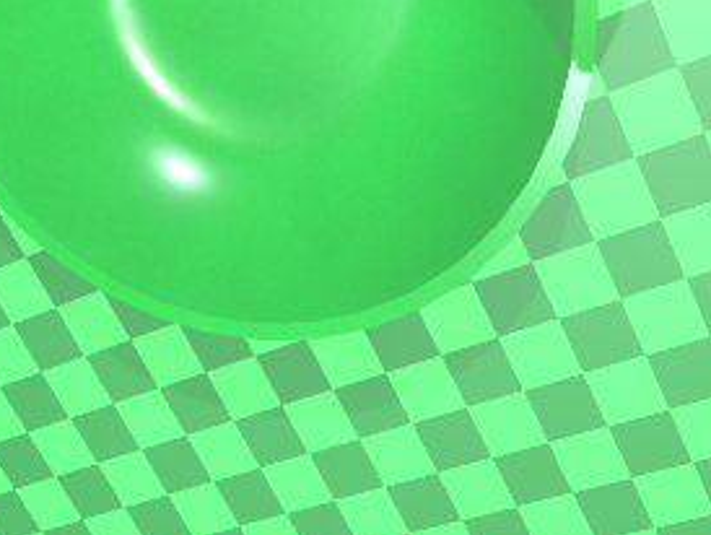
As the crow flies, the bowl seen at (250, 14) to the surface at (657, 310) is 8.1 centimetres.
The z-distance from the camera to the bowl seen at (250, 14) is 22.3 centimetres.
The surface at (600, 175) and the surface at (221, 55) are 6.3 centimetres apart.
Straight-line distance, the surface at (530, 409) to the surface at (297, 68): 7.2 centimetres.
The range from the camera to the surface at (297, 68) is 22.5 centimetres.
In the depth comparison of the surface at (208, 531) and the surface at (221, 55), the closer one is the surface at (221, 55).
